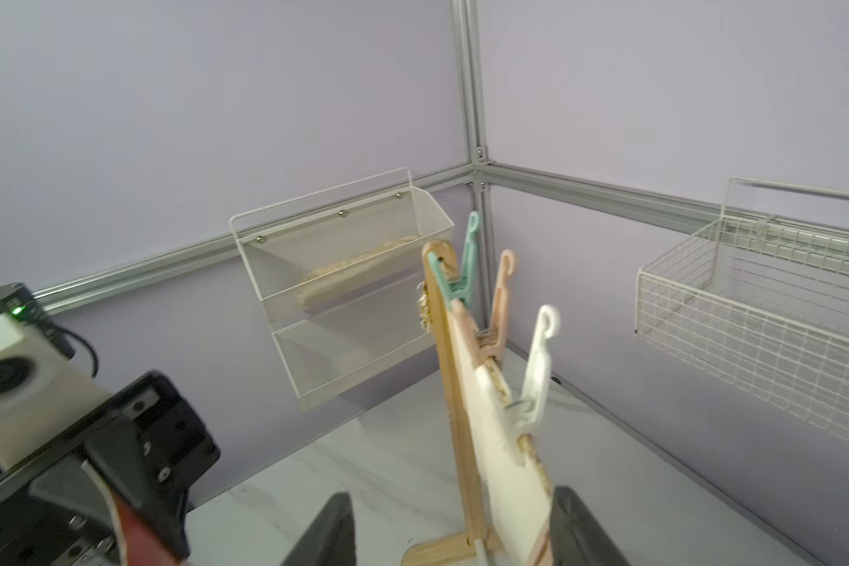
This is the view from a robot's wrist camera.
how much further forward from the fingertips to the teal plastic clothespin Estimated 204 mm.
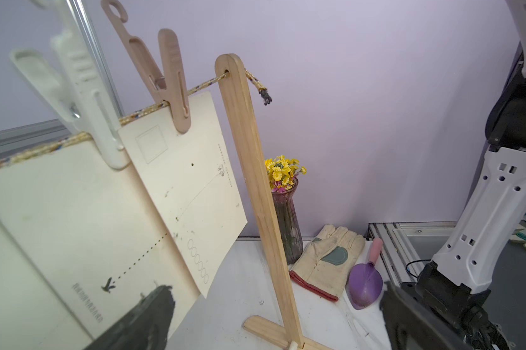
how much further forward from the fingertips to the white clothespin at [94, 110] Estimated 57 mm.
